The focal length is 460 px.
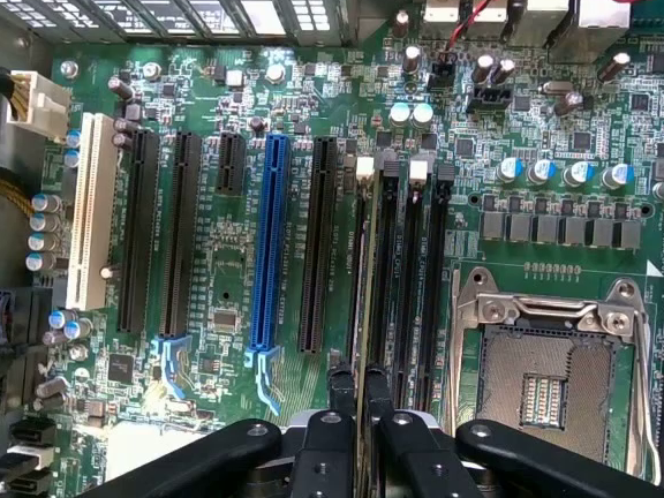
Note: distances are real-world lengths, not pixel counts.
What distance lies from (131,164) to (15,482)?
0.15 meters

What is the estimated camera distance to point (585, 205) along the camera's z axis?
0.18 m

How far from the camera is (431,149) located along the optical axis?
192 millimetres

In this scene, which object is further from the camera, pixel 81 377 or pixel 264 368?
pixel 81 377

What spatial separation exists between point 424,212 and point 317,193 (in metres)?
0.04

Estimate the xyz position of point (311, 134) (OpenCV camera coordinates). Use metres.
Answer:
(-0.009, -0.050, 0.198)

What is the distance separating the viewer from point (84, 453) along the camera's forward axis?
20.3cm

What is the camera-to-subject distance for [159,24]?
193 mm

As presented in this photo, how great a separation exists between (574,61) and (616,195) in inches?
2.24

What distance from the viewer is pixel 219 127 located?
0.664ft

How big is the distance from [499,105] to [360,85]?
58 millimetres

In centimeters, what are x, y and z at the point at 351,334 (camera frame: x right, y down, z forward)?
(0.8, 3.6, 19.1)

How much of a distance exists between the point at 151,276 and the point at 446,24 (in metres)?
0.16

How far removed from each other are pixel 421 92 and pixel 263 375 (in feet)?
0.44

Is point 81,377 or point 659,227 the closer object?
point 659,227

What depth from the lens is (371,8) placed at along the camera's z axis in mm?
192

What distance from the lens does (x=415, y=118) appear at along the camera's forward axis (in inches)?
7.28

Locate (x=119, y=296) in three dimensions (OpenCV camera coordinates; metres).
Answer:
(-0.093, 0.021, 0.195)

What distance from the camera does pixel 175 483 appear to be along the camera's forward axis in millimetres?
79

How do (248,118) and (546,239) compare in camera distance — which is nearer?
(546,239)

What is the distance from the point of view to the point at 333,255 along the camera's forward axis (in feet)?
0.64
